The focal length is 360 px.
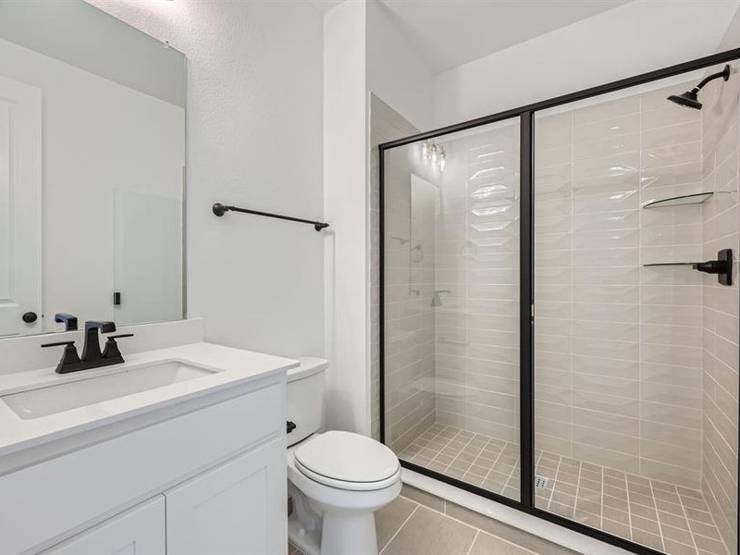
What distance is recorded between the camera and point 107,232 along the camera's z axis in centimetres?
117

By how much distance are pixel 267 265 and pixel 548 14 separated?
2158 millimetres

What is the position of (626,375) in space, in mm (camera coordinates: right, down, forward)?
(1356, 516, 1947)

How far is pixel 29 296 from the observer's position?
1002 mm

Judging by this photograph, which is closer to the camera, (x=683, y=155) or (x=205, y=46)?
(x=205, y=46)

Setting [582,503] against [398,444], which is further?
[398,444]

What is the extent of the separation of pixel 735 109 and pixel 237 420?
6.48ft

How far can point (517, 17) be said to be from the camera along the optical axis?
2130 millimetres

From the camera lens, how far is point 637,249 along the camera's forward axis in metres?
1.92

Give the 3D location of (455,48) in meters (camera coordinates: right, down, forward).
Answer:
(0.56, -1.52, 2.40)

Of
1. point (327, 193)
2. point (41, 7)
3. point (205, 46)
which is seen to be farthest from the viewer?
point (327, 193)

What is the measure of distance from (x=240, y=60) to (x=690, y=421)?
8.86 feet

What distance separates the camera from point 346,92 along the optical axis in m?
1.96

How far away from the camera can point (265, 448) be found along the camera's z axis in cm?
105

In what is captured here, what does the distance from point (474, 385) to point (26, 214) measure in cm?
213

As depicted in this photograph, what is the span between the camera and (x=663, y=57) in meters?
2.00

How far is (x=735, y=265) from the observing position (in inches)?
53.9

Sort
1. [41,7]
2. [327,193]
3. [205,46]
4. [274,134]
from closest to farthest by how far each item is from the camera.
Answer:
1. [41,7]
2. [205,46]
3. [274,134]
4. [327,193]

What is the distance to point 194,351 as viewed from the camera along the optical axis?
128cm

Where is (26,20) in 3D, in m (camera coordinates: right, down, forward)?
(-0.99, -0.74, 1.01)

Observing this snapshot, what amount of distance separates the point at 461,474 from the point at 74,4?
244 cm

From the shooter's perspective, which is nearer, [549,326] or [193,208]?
[193,208]

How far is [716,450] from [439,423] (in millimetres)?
1234
